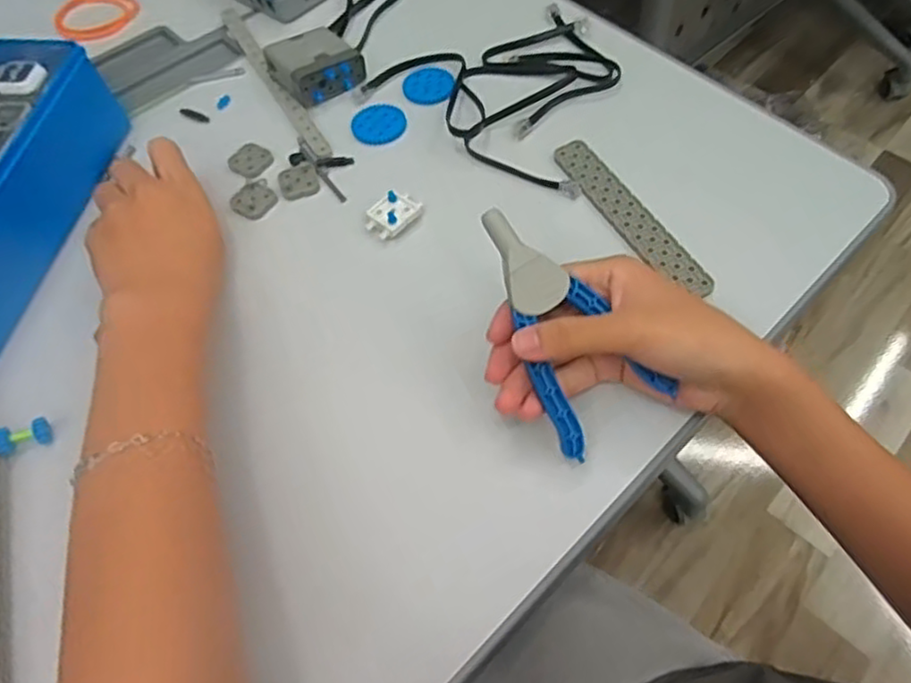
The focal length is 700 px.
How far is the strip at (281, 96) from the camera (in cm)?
53.3
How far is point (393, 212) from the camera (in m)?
0.448
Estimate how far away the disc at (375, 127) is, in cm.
50.8
